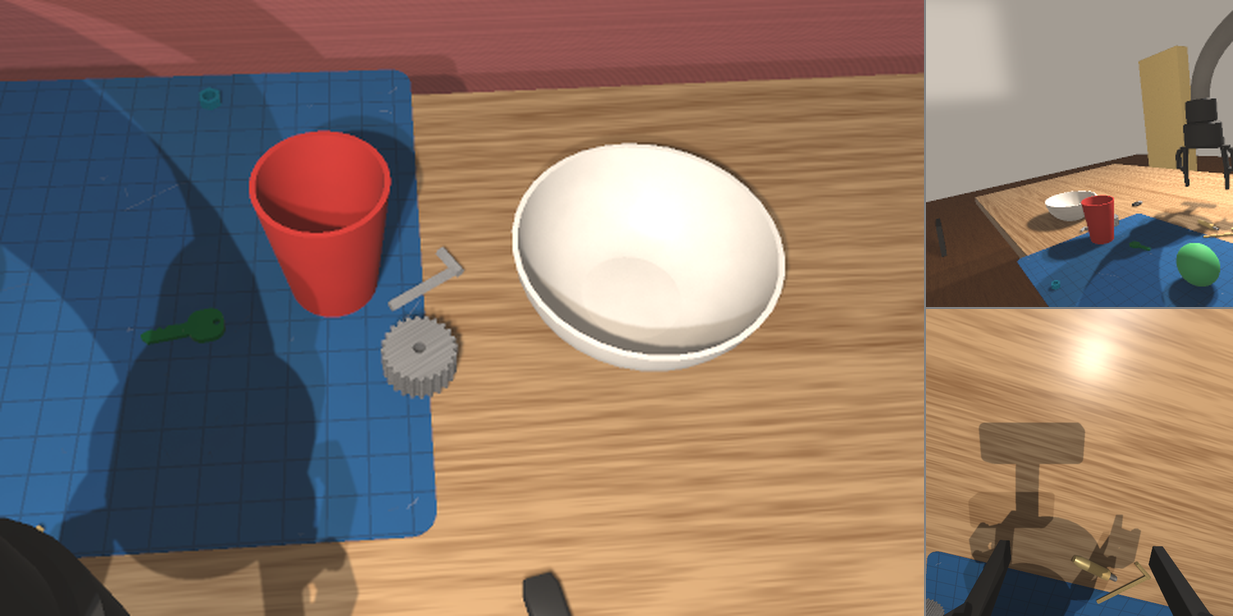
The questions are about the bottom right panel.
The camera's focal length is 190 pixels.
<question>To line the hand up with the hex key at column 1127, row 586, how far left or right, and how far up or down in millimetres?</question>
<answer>right 57, then down 106</answer>
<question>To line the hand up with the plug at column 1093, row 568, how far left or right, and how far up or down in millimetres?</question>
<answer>right 19, then down 74</answer>
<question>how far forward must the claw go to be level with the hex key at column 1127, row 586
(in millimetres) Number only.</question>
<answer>62</answer>
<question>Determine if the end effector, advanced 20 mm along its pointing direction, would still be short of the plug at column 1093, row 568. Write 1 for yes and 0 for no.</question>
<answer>1</answer>
